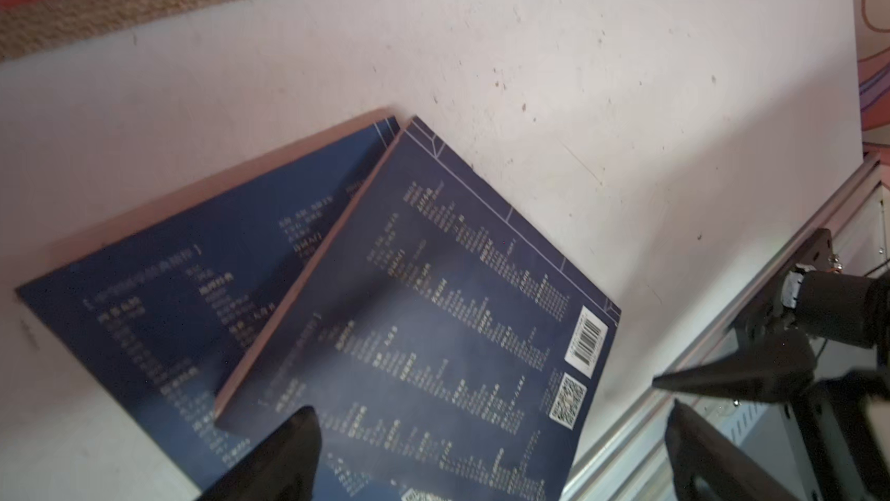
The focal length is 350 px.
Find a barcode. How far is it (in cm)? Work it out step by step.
Location: (590, 328)
Edges: (577, 369), (596, 316)
Span in pixels = sqrt((596 - 577)^2 + (369 - 316)^2) = 56 px
True span: about 3.4 cm
Distance from the camera = focal length * true span / span in pixels = 350 * 3.4 / 56 = 21.2 cm
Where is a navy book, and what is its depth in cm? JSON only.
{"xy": [437, 332], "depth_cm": 16.8}
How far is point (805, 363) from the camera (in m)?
0.187
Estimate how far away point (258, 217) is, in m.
0.137
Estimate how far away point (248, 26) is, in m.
0.137
